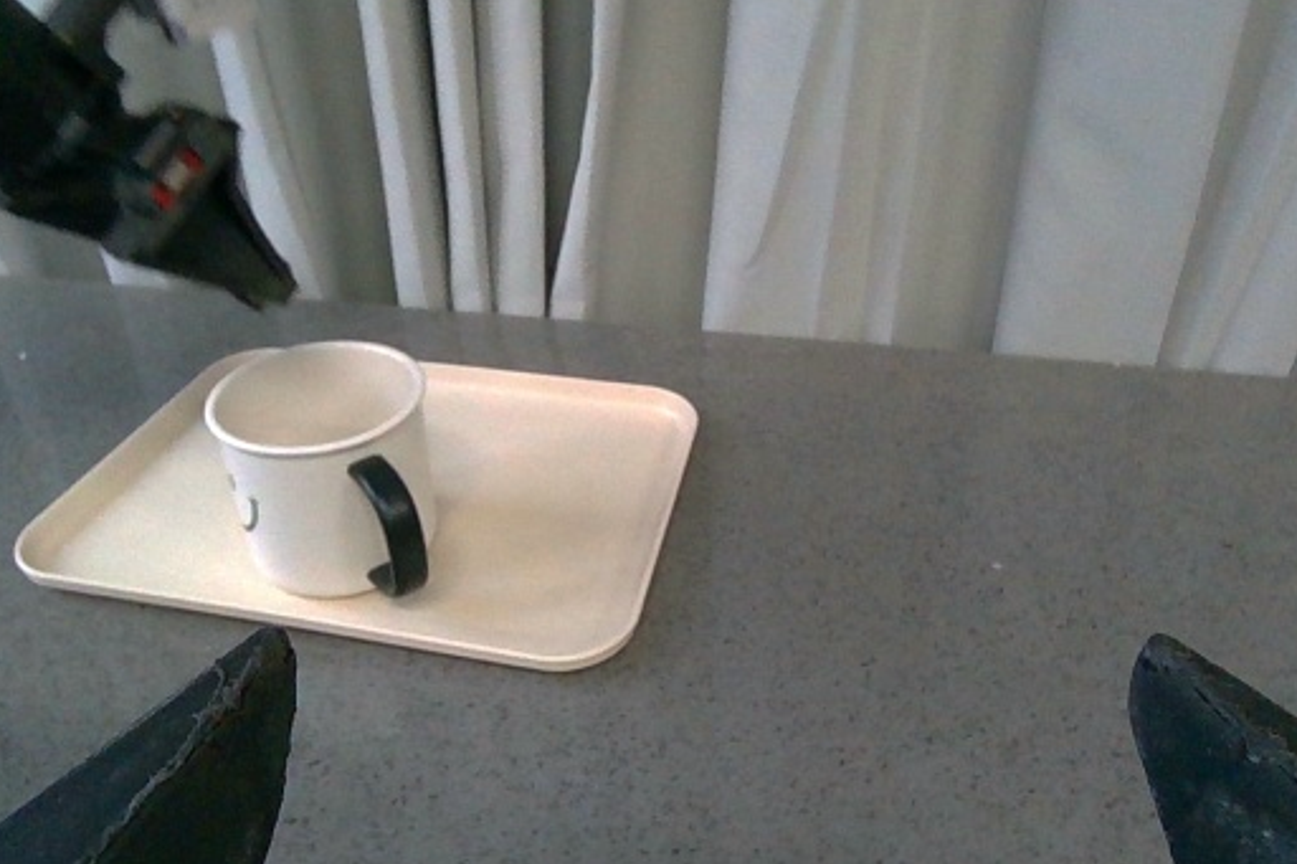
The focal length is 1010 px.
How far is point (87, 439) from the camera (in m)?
0.588
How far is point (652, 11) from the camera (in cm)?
58.3
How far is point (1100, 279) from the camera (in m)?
0.603
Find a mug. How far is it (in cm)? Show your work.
Pixel: (363, 535)
Opposite edges: (310, 346), (331, 596)
Apparent span = √((331 - 310)² + (596 - 346)²) = 251 px
Physical span ≈ 12.0 cm
Depth = focal length · physical span / apparent span = 1010 · 12.0 / 251 = 48.3 cm
